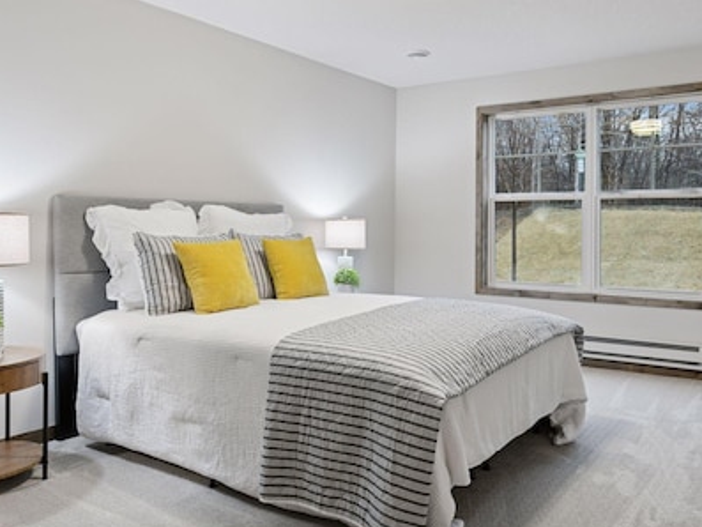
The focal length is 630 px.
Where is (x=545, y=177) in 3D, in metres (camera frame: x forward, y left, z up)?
(5.40, -1.72, 0.76)

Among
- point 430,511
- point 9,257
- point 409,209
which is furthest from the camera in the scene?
point 409,209

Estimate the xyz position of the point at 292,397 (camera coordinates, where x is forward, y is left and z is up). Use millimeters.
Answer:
(2415, 214, -496)

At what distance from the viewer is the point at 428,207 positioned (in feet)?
19.6

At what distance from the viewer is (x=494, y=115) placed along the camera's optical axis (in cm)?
560

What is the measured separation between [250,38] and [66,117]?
153cm

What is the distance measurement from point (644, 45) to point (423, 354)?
3462mm

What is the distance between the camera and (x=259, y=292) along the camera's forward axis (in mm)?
3792

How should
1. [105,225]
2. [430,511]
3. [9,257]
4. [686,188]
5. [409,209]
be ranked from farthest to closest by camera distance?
[409,209], [686,188], [105,225], [9,257], [430,511]

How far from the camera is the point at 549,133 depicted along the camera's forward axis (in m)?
5.35

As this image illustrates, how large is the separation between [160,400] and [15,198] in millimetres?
1328

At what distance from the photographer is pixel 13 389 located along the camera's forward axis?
282 cm

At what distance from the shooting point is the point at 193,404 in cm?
281

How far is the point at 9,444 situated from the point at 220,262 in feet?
4.24

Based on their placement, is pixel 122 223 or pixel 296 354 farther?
pixel 122 223

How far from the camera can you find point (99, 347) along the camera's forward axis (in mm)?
3263

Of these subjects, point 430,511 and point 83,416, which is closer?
point 430,511

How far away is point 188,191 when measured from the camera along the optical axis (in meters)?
4.17

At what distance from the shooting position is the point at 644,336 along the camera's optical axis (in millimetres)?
4829

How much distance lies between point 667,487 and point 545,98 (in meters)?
3.46

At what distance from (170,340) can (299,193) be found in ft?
7.59

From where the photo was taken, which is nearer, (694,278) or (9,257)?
(9,257)

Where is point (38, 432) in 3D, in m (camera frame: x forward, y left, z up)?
(3.50, 1.64, -0.88)
